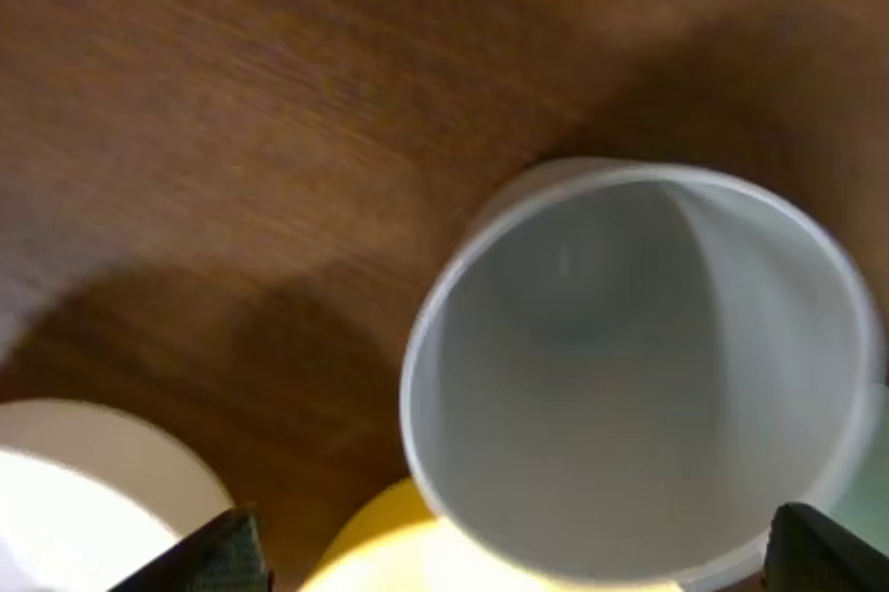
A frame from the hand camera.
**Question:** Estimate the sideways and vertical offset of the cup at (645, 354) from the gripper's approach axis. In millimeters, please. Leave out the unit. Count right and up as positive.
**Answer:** (+31, -26)

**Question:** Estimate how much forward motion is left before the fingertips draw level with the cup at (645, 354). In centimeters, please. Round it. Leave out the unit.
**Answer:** 9

